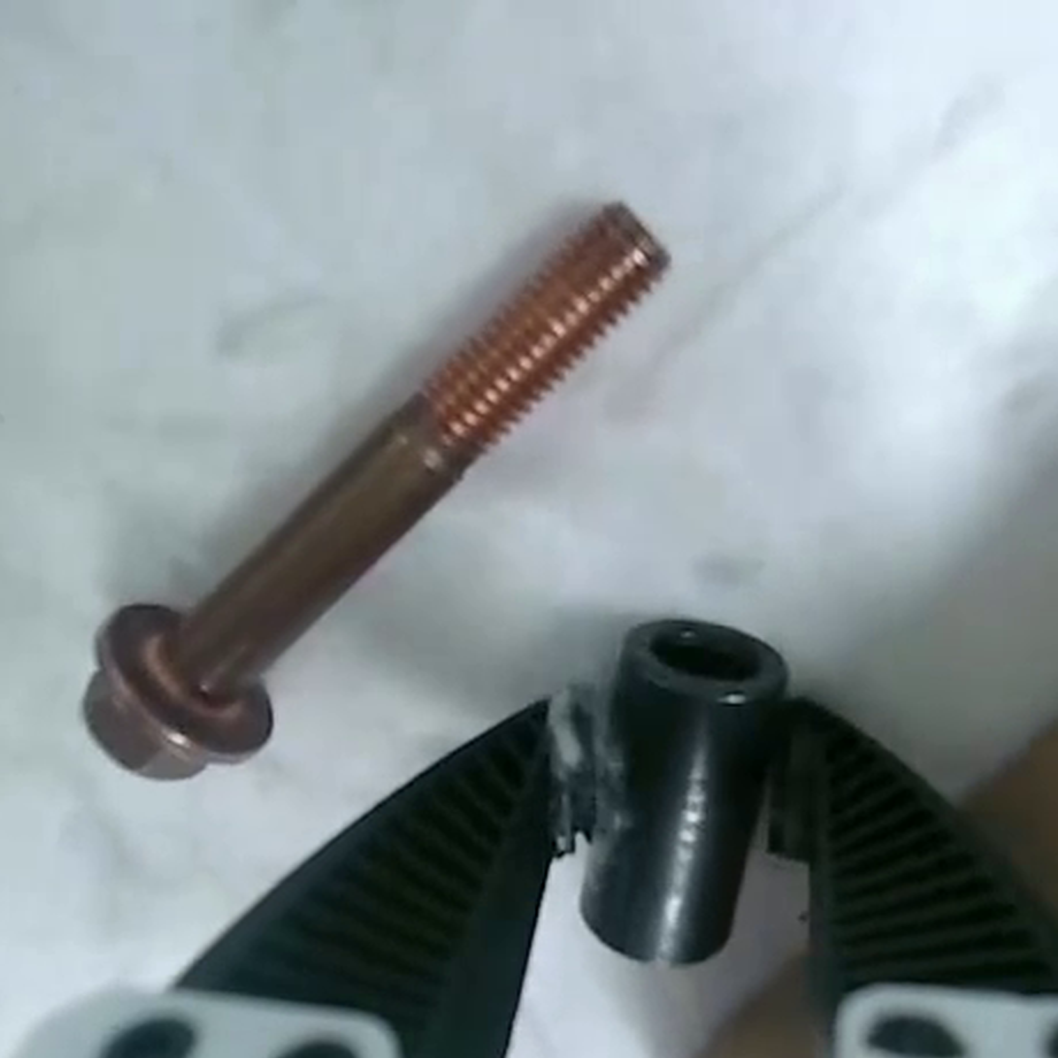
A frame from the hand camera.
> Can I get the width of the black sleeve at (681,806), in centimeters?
My estimate is 1.8 cm.
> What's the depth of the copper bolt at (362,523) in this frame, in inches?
Roughly 3.9 in.
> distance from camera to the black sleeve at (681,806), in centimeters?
Maybe 10.7 cm.
